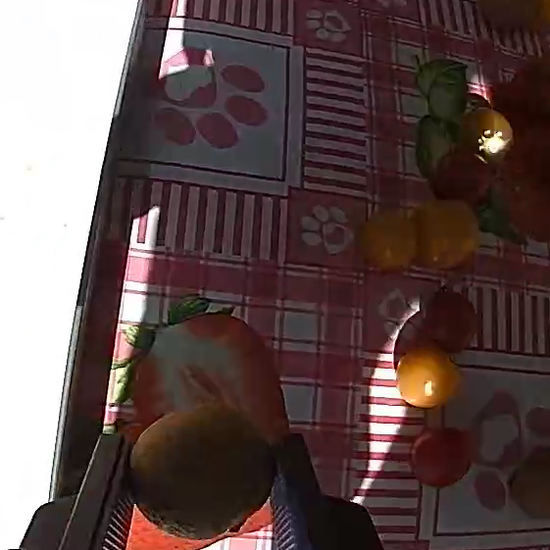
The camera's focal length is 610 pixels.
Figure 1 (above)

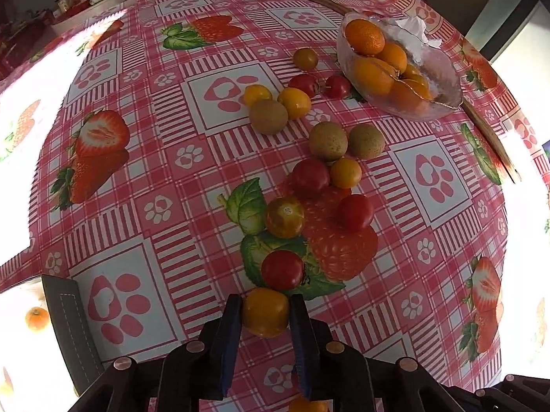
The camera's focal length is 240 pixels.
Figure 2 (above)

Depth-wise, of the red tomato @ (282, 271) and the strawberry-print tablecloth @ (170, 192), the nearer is the red tomato.
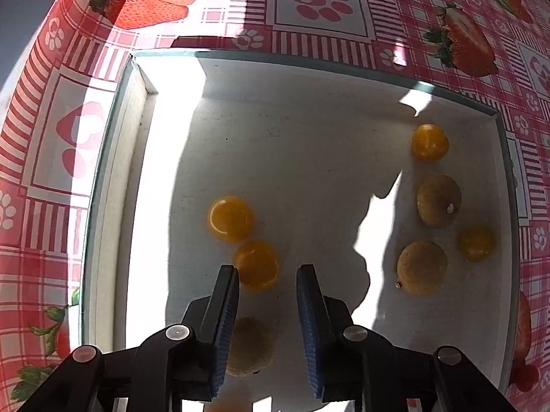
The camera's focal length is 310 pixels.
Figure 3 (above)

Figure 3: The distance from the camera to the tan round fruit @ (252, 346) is 12 cm.
